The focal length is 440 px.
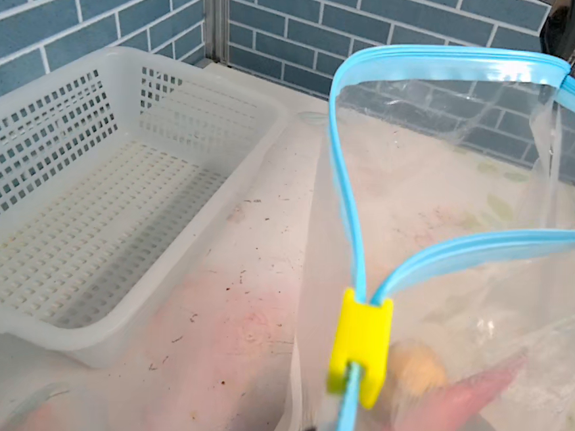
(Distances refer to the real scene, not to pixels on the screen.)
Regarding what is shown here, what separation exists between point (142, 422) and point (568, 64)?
1.240 ft

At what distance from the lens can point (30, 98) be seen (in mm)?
487

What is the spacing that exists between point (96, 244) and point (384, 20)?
0.54m

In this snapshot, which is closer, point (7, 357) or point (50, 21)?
point (7, 357)

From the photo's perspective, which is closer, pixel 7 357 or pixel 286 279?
pixel 7 357

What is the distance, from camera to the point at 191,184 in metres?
0.57

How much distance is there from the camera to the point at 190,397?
39.3 cm

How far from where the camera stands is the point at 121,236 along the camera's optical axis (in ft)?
1.64

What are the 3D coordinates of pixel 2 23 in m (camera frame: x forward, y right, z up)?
(0.462, -0.285, 0.182)

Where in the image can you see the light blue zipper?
[446, 55]

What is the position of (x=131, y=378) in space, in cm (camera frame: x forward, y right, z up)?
(40.0, -13.1, -12.9)

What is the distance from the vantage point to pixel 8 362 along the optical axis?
0.40m

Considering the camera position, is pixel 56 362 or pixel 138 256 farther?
pixel 138 256

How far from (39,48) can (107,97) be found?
9.0cm

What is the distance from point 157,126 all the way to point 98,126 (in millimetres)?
70

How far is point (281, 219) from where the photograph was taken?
545 millimetres

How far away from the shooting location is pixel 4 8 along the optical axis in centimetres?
45.6

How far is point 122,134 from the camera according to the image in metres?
0.61
